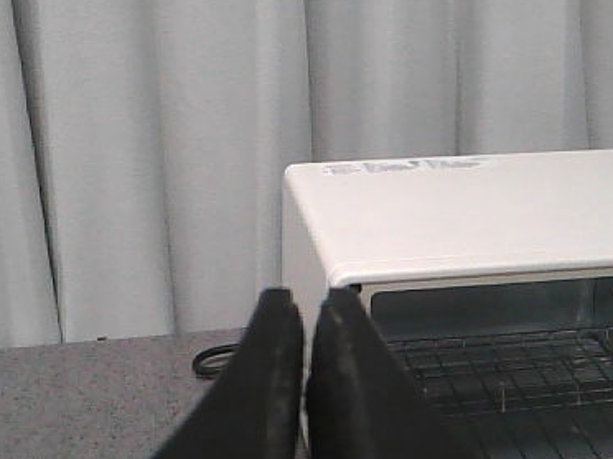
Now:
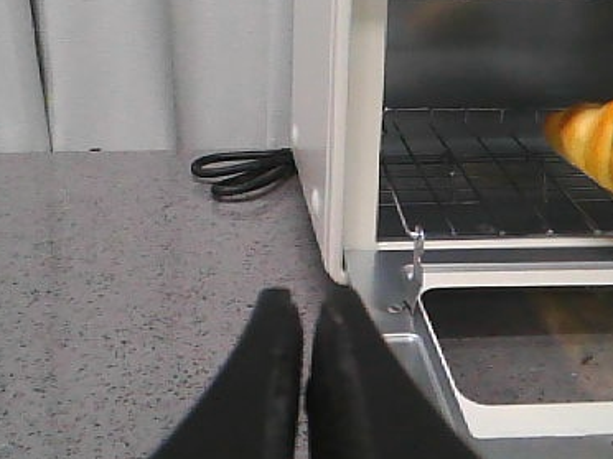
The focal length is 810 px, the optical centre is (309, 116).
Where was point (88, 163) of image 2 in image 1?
[97, 358]
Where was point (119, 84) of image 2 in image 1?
[124, 279]
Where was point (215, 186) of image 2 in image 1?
hidden
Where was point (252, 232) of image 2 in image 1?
hidden
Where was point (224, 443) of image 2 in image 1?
on the gripper
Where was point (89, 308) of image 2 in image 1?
out of view
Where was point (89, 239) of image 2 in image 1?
out of view
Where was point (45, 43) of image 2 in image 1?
[56, 248]
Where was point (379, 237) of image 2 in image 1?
out of view
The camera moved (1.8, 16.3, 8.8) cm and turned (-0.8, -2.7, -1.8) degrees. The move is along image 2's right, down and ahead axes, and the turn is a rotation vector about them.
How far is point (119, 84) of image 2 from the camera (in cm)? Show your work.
Match in image 1: (124, 279)
Lens distortion: small
With the camera's turn undone = (124, 279) rotated by (0.8, 2.7, 1.8) degrees = (159, 261)
Disparity in y = 261 − 84 = 177 px
Pixels from centre = 261 − 116 = 145 px
Depth = (focal length × move down − pixels from centre × move ahead) ÷ disparity = (810 × 16.3 − 145 × 8.8) ÷ 177 = (13203 − 1276) ÷ 177 = 11927 ÷ 177 = 67.4 cm
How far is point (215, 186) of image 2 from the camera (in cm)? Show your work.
Match in image 1: hidden, so can't triangulate
Depth ≈ 60.1 cm
